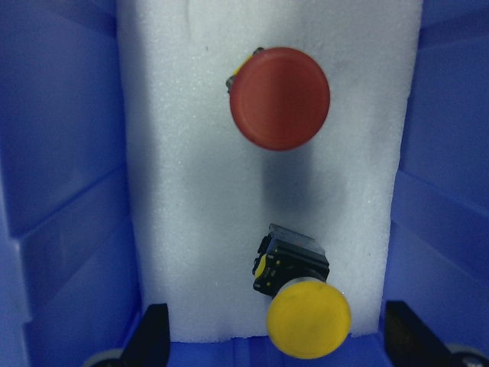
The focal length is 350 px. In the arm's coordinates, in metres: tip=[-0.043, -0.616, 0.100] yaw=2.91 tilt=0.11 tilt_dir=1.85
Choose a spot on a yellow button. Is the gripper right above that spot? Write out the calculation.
Yellow button: at (308, 318)
Spot straight below the gripper: (274, 311)
Gap right in the image ≈ 0.015 m
Gap up in the image ≈ -0.001 m
Image right, in the arm's axes = (cos(yaw), sin(yaw)) = (cos(2.91), sin(2.91)) = (-0.973, 0.230)
Image up, in the arm's axes = (-sin(yaw), cos(yaw)) = (-0.230, -0.973)
Move = gap right × image right + gap up × image up = 0.015 × (-0.973, 0.230) + (-0.001) × (-0.230, -0.973) = (-0.014, 0.004) m
Target = tip + move = (-0.043, -0.616) + (-0.014, 0.004) = (-0.057, -0.612) m
Distance to move = √((-0.014)² + 0.004²) = 0.015 m
Lined up (within 0.02 m)? 0.015 < 0.02, so yes
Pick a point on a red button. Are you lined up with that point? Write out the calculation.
Red button: at (280, 98)
Spot straight below the gripper: (274, 311)
Gap right in the image ≈ 0.001 m
Gap up in the image ≈ 0.094 m
Image right, in the arm's axes = (cos(yaw), sin(yaw)) = (cos(2.91), sin(2.91)) = (-0.973, 0.230)
Image up, in the arm's axes = (-sin(yaw), cos(yaw)) = (-0.230, -0.973)
Move = gap right × image right + gap up × image up = 0.001 × (-0.973, 0.230) + 0.094 × (-0.230, -0.973) = (-0.023, -0.091) m
Target = tip + move = (-0.043, -0.616) + (-0.023, -0.091) = (-0.066, -0.707) m
Distance to move = √((-0.023)² + (-0.091)²) = 0.094 m
Lined up (within 0.02 m)? 0.094 ≥ 0.02, so no
